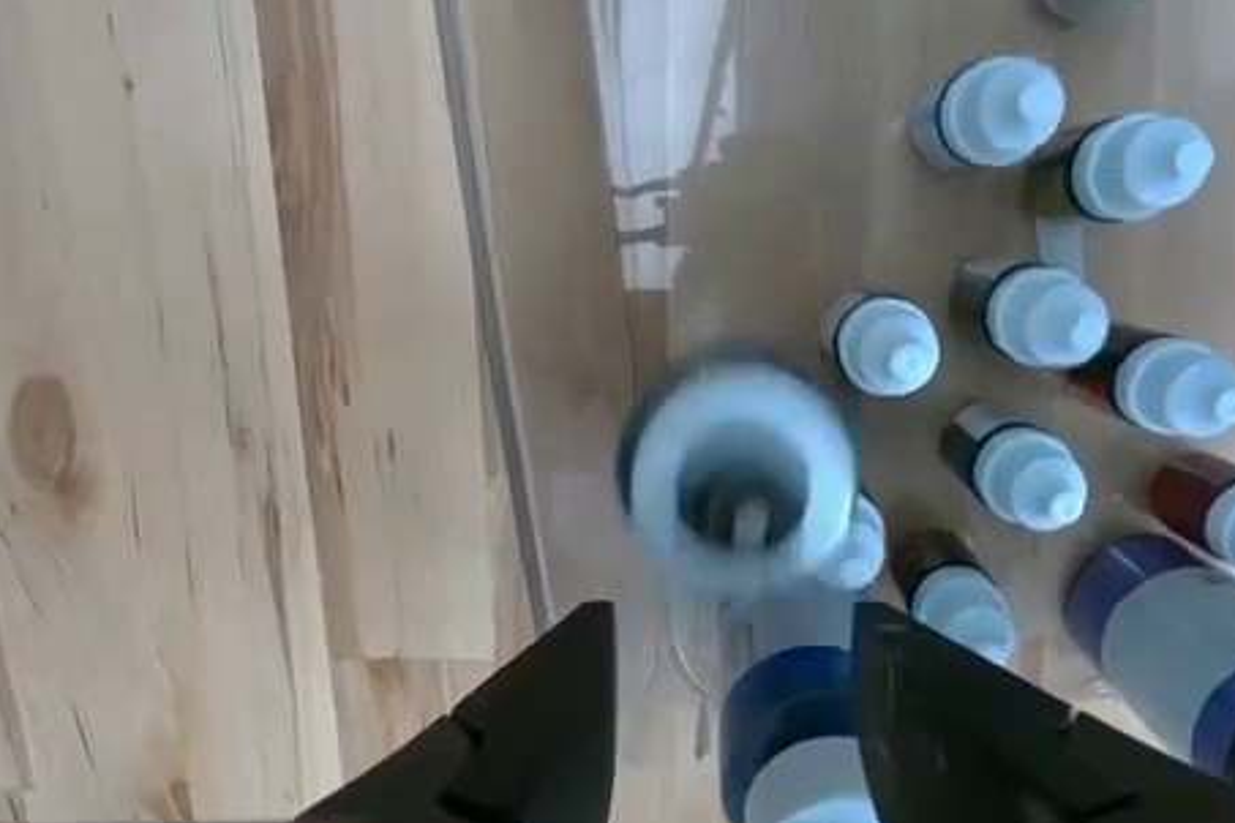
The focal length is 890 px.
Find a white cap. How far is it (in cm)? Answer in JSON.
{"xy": [1143, 159], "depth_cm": 14.7}
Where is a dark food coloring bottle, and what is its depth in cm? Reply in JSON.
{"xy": [1217, 500], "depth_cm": 17.7}
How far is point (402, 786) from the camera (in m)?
0.063
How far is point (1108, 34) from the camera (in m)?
0.182
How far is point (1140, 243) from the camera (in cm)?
19.3
